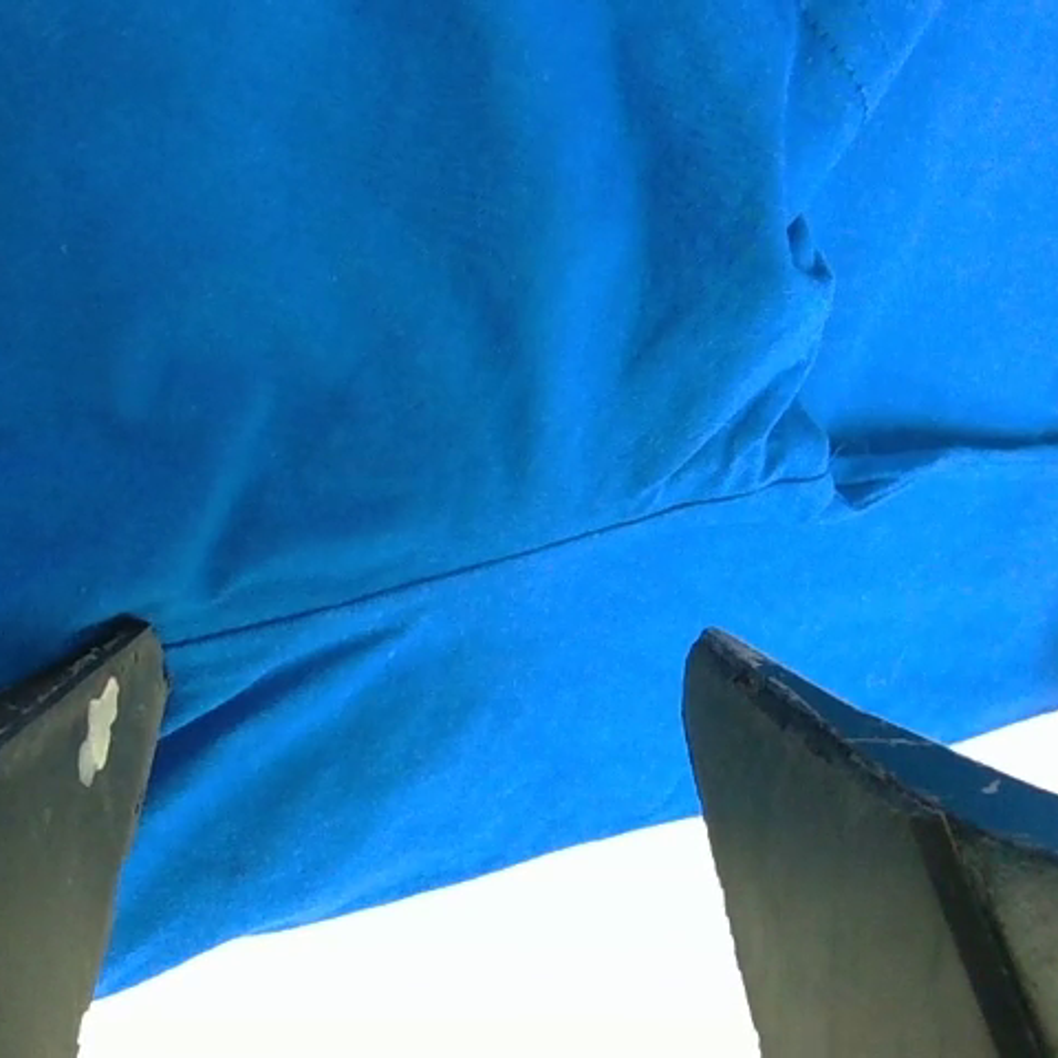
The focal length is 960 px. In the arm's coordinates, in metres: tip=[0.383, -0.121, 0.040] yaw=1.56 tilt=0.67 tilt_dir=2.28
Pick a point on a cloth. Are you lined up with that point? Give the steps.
Cloth: at (340, 400)
Going straight down, the gripper lands at: (351, 599)
Gap right in the picture ≈ -0.001 m
Gap up in the picture ≈ 0.036 m
Picture right, in the arm's axes = (cos(yaw), sin(yaw)) = (cos(1.56), sin(1.56)) = (0.011, 1.000)
Picture up, in the arm's axes = (-sin(yaw), cos(yaw)) = (-1.000, 0.011)
Move = gap right * picture right + gap up * picture up = -0.001 * (0.011, 1.000) + 0.036 * (-1.000, 0.011) = (-0.036, -0.001) m
Target = tip + move = (0.383, -0.121) + (-0.036, -0.001) = (0.347, -0.122) m
Length of the move = sqrt((-0.036)^2 + (-0.001)^2) = 0.036 m
Lined up (within 0.02 m)? 0.036 >= 0.02, so no
